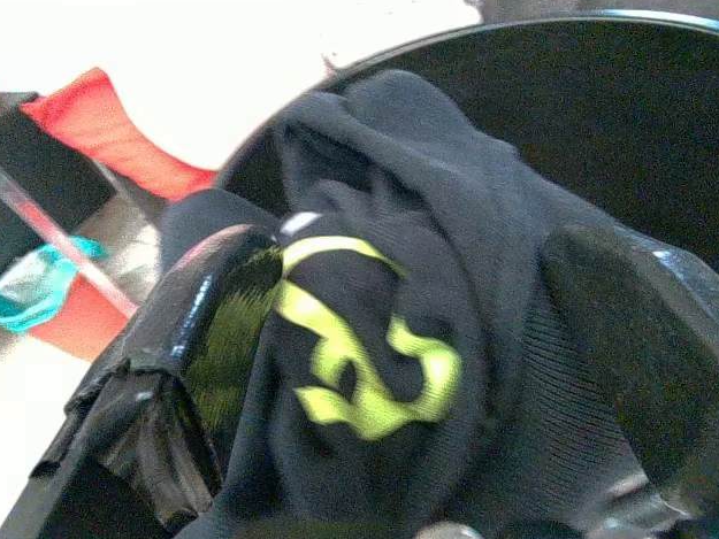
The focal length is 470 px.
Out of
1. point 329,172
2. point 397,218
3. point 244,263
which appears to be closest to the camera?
point 244,263

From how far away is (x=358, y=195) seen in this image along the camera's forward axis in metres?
0.123

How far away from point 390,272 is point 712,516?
64 millimetres

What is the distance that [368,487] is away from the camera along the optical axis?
0.314 ft

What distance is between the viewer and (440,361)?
9.4cm

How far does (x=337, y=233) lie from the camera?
0.356ft

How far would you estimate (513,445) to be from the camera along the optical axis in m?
0.098

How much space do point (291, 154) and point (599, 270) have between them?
0.103m

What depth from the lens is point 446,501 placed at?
95 millimetres

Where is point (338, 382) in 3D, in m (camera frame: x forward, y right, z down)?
(0.097, -0.004, 0.023)

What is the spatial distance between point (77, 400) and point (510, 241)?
0.083 meters

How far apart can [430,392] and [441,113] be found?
0.313 ft

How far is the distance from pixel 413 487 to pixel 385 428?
0.014m

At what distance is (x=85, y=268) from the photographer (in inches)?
26.97

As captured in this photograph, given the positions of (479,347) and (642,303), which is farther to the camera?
(479,347)

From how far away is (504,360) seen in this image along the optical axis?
94 millimetres

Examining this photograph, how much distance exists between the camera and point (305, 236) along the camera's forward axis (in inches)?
4.44

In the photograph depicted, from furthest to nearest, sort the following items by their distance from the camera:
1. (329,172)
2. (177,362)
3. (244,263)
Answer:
(329,172) > (244,263) > (177,362)

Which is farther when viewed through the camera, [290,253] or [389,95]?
[389,95]

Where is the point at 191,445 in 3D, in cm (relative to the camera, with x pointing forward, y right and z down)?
(6.4, -2.3, 2.4)

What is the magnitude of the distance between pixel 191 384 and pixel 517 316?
0.208 ft

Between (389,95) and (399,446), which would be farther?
(389,95)

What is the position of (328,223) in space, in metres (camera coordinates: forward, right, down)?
(0.112, -0.008, -0.011)
